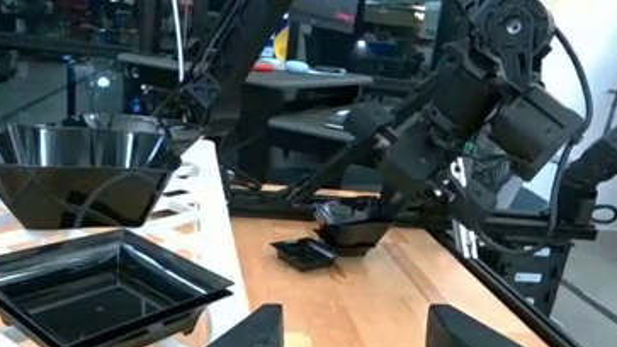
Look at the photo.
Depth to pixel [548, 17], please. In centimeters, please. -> 50.0 centimeters
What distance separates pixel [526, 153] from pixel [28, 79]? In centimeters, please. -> 366.9 centimeters
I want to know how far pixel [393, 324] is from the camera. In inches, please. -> 20.4 inches
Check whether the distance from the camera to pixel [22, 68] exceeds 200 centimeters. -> Yes
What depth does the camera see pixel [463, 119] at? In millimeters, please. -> 551 millimeters
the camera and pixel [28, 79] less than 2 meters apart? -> No
